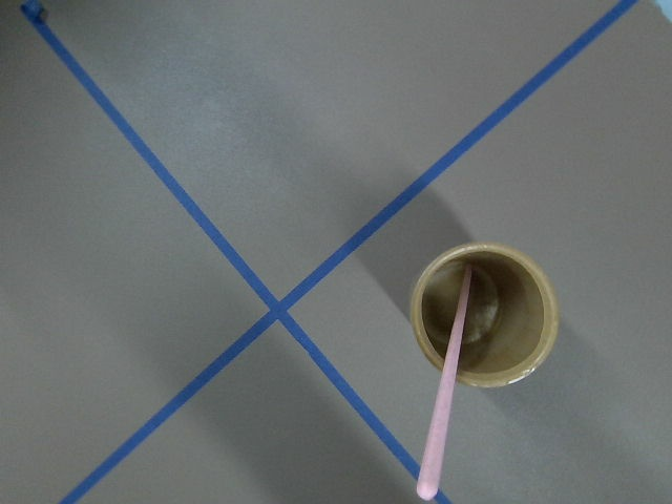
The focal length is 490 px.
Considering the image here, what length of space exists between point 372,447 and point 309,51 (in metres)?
0.336

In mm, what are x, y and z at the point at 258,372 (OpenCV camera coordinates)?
(-66, 103, 410)

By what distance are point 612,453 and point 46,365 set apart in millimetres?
479

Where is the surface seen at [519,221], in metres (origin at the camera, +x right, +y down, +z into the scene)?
(0.146, -0.024, 0.390)

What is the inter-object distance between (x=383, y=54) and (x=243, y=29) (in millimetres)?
125

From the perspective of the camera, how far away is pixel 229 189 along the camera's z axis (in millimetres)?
419

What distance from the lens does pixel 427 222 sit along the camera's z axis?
39.8 centimetres

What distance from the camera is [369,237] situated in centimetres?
40.3

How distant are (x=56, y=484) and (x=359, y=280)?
325 mm

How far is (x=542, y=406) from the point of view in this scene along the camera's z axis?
38.3cm

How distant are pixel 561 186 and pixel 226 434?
0.343 meters

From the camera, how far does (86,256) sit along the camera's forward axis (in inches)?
16.98

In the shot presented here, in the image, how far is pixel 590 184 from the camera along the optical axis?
1.259 feet

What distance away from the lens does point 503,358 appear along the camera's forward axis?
0.985 ft

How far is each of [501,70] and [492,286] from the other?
0.175 meters

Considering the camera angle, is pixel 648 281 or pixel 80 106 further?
pixel 80 106

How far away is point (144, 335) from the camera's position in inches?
16.65

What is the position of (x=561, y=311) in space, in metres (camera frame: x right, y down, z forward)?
(0.177, 0.048, 0.383)

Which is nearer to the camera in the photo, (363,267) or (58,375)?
(363,267)

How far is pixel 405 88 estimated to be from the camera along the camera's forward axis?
0.404 metres

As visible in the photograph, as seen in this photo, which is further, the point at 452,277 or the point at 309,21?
the point at 309,21
